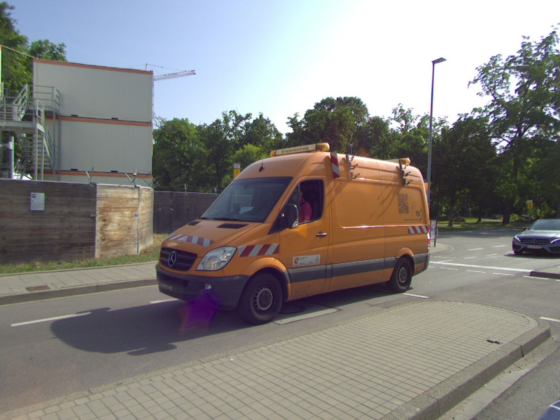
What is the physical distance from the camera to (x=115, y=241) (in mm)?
10989

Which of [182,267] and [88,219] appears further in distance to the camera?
[88,219]

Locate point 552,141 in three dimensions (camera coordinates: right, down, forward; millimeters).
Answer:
(29274, -7105, 44308)

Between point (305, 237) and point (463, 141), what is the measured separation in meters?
40.1

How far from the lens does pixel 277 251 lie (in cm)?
553

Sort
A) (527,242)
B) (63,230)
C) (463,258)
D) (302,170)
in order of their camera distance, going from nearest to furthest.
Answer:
(302,170), (63,230), (463,258), (527,242)

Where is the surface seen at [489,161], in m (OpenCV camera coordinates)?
(21.53, -4.80, 41.76)

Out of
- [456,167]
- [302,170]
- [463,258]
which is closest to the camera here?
[302,170]

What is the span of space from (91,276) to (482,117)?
161ft

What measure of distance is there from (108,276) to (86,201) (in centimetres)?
309

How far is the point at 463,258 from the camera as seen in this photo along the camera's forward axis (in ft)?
45.9

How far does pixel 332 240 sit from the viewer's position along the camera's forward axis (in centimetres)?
635

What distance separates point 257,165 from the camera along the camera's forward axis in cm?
711

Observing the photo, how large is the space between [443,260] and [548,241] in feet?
16.7

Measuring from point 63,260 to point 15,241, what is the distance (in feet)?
3.99

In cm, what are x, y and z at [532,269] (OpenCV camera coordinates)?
(686, 157, 1113)

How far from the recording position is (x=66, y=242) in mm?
9836

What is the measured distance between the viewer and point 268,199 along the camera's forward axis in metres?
7.71

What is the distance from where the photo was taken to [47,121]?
772 inches

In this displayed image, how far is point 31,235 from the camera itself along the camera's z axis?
9.24 metres

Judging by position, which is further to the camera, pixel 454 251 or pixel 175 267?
pixel 454 251

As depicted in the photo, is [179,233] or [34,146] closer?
[179,233]

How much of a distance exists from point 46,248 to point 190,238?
5919mm
